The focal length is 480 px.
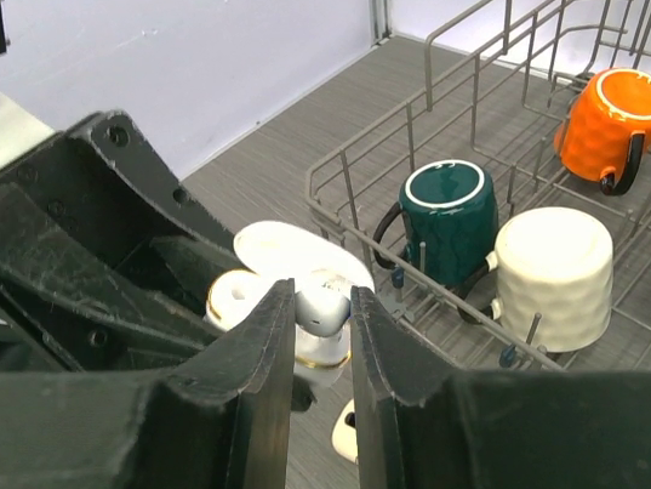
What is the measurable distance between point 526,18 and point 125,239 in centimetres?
51.9

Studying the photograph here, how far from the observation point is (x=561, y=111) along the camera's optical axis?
24.70 inches

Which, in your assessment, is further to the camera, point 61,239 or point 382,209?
point 382,209

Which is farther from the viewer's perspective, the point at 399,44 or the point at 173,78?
the point at 399,44

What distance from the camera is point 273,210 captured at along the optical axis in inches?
23.69

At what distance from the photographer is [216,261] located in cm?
17.8

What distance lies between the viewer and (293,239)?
0.534 feet

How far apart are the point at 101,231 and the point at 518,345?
224 mm

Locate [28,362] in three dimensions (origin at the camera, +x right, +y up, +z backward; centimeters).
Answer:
(-20.5, -8.1, -32.7)

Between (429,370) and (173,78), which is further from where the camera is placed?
(173,78)

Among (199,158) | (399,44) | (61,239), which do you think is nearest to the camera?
(61,239)

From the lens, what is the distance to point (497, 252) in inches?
14.32

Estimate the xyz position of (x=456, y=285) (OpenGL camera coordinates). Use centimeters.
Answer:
(12.0, -3.8, -43.3)

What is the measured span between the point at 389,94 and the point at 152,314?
2.106 ft

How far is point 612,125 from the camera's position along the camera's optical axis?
1.462ft

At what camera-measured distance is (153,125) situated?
2.235 feet

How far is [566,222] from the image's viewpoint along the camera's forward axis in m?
0.36

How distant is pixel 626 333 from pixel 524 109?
34.6 centimetres

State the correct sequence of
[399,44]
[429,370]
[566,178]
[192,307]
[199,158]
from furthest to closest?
[399,44] > [199,158] > [566,178] > [192,307] > [429,370]

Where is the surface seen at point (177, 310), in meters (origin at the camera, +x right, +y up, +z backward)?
(-0.050, -0.022, -0.161)

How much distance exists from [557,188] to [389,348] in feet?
1.61

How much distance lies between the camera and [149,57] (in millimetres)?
631

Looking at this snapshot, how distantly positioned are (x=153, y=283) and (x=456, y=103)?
594 millimetres
